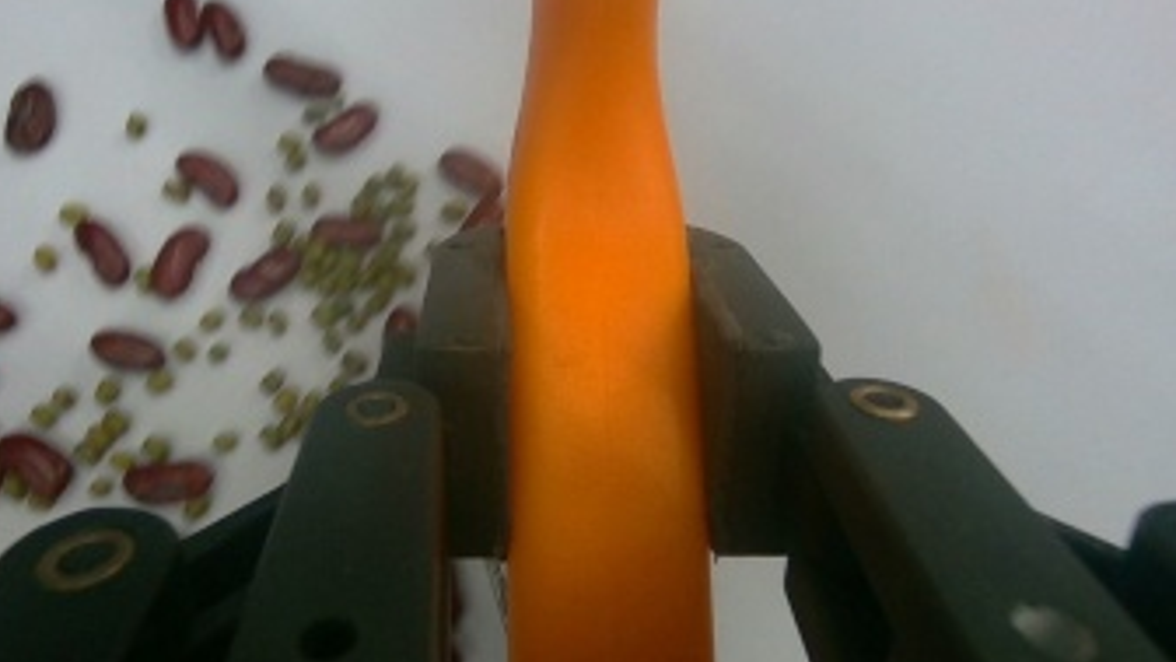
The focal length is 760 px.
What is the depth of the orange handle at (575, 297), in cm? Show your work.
True size ~ 1.9 cm
Edge pixels: (512, 297), (691, 297)
Apparent size = 691 - 512 = 179 px
Distance = focal length * true size / apparent size = 760 * 1.9 / 179 = 8.1 cm
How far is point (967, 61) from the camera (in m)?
0.21
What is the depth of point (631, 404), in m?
0.08
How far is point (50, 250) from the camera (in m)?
0.16
